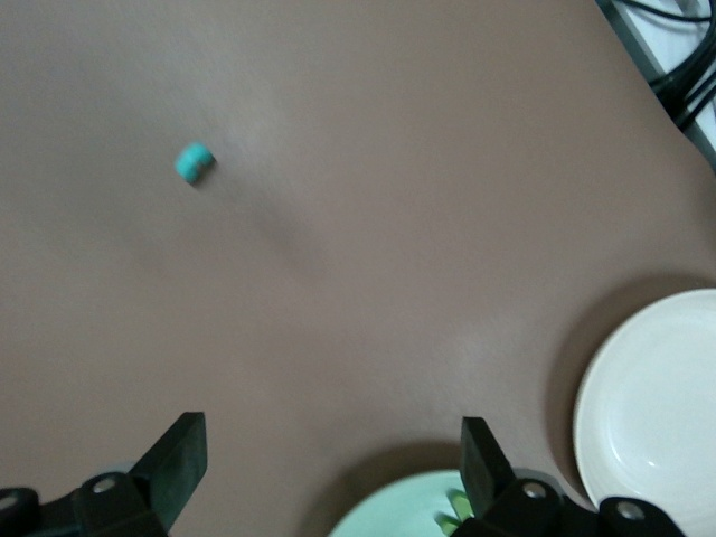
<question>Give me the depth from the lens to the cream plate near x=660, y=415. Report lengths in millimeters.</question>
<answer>about 325 mm</answer>
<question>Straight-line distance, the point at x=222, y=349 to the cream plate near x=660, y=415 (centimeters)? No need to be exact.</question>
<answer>about 33 cm</answer>
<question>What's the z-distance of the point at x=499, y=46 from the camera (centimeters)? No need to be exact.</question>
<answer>about 30 cm</answer>
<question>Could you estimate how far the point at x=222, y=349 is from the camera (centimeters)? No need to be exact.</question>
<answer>about 29 cm</answer>
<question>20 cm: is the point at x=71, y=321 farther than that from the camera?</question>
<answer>yes</answer>
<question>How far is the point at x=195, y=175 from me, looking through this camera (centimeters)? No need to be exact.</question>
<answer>about 28 cm</answer>
